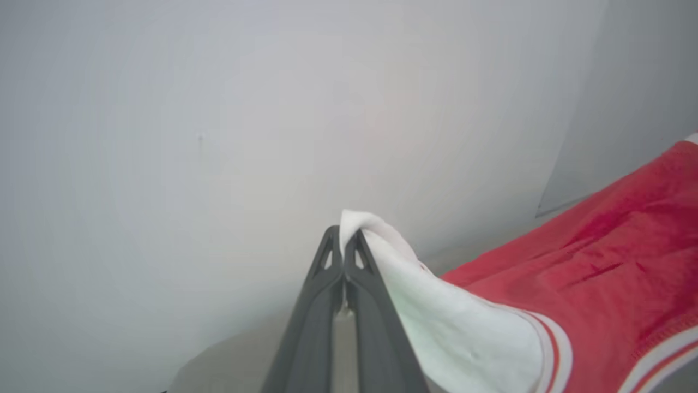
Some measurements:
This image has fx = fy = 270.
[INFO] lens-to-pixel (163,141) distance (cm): 36.5
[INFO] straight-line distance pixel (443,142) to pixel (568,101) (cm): 31.0
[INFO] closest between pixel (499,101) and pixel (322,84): pixel (322,84)
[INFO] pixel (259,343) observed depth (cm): 44.2
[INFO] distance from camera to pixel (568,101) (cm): 55.8
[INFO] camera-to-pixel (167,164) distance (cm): 38.3
